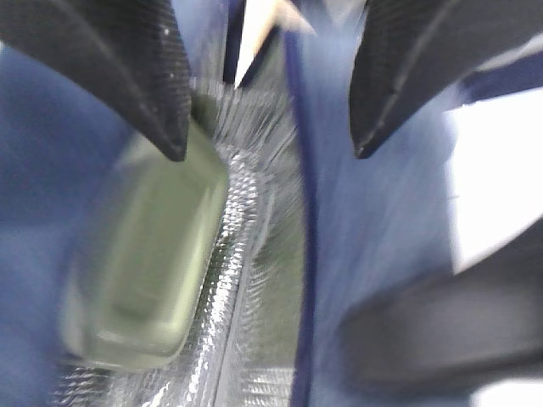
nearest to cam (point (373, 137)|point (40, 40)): Point (40, 40).
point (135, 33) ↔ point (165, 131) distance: 1.0 inches.
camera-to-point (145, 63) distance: 3.3 inches.
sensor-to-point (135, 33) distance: 3.0 inches.
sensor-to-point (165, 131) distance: 4.0 inches.
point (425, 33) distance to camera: 2.6 inches.
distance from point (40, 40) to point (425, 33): 2.4 inches.
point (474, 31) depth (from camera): 2.5 inches.
